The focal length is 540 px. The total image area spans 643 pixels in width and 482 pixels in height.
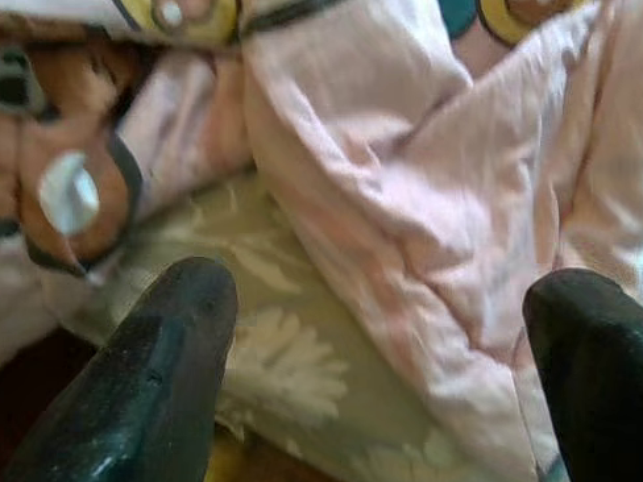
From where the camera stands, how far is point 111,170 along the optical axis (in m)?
0.276

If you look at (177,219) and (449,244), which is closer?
(449,244)

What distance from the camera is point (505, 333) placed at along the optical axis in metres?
0.263

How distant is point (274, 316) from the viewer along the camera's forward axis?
0.300 meters

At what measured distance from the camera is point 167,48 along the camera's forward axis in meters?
0.295

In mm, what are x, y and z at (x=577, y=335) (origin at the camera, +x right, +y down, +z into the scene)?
(39, 14, 78)

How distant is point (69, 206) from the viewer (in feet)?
0.874

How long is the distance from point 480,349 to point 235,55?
0.210 metres

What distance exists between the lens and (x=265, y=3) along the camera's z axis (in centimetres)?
25.9

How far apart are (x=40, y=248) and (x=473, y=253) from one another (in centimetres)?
21.6

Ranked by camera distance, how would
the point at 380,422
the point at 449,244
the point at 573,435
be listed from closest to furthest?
the point at 573,435, the point at 449,244, the point at 380,422

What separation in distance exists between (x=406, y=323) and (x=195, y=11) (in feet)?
0.645

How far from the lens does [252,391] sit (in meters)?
0.320

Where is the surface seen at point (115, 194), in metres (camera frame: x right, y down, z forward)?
(-0.105, -0.024, 0.276)

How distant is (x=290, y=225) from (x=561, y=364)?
0.227 metres

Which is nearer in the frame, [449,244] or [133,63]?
[449,244]

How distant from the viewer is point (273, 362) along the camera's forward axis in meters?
0.302

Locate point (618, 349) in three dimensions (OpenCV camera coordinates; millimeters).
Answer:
(39, 14, 67)

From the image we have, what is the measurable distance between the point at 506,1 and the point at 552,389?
26.4 centimetres

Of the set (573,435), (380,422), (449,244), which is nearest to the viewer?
(573,435)

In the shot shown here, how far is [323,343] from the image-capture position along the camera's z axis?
29.3 cm

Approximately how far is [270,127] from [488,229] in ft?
0.403

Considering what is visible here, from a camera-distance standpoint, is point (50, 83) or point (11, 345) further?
point (11, 345)
